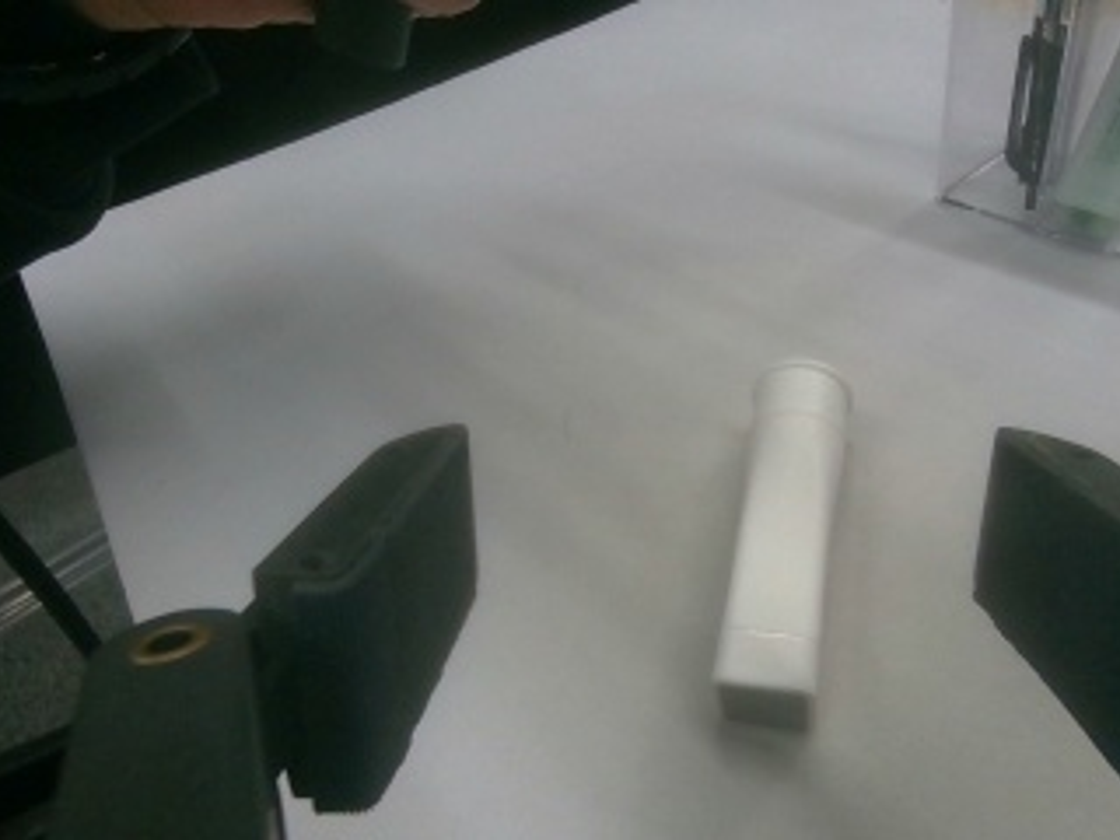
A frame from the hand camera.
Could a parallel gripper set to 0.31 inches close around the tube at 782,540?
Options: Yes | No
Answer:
No
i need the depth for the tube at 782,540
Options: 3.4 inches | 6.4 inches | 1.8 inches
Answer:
6.4 inches
